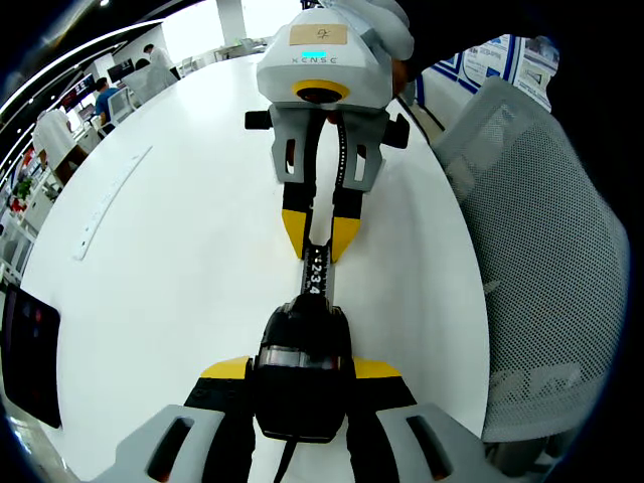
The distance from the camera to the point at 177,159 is 30.8 cm.
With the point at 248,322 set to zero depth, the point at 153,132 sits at 24.0 cm.
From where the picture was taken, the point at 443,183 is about 24.8 cm away.
